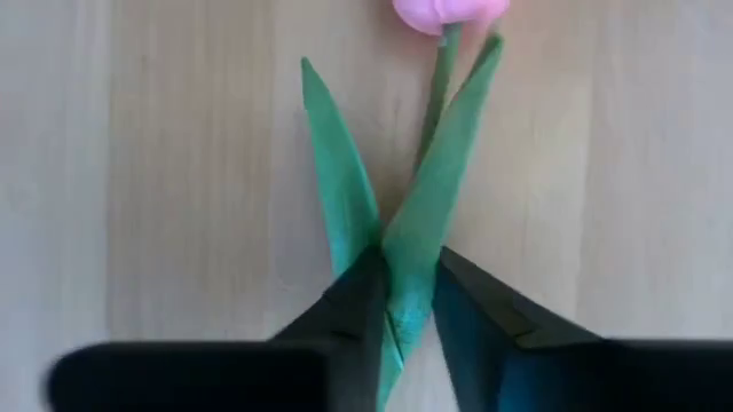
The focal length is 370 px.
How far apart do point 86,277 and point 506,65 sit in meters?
0.13

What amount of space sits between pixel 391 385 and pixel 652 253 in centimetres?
8.5

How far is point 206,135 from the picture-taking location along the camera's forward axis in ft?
0.34

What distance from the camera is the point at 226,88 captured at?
4.02 inches

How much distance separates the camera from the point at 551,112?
10.5 centimetres

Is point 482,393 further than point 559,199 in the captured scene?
No

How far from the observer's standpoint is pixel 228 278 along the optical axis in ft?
0.34

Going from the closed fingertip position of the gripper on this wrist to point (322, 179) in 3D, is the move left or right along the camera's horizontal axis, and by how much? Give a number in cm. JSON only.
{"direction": "left", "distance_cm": 2.1}

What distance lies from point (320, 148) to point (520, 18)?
2.64 inches

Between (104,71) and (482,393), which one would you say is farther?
(104,71)

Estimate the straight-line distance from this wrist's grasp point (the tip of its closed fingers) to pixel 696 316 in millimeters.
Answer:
89

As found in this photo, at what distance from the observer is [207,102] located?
102 mm

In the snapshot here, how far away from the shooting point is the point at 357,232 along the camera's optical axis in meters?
0.10

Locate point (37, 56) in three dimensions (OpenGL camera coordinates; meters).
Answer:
(-0.088, 0.040, -0.100)

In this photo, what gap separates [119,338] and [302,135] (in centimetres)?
7.7

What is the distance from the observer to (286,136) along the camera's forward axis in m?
0.10

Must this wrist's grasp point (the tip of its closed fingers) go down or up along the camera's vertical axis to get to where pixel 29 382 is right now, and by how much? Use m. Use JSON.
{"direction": "down", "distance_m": 0.032}

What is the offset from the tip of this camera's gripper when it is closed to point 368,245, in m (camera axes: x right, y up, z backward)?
(-0.009, 0.008, 0.012)

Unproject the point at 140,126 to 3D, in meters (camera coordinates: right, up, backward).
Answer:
(-0.061, 0.021, -0.102)

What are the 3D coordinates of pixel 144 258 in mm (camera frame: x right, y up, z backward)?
(-61, -15, -104)

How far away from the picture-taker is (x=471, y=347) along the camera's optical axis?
0.08 metres

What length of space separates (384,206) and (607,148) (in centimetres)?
6.7

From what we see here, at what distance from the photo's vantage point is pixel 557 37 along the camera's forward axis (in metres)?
0.10

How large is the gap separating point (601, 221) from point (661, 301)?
30mm
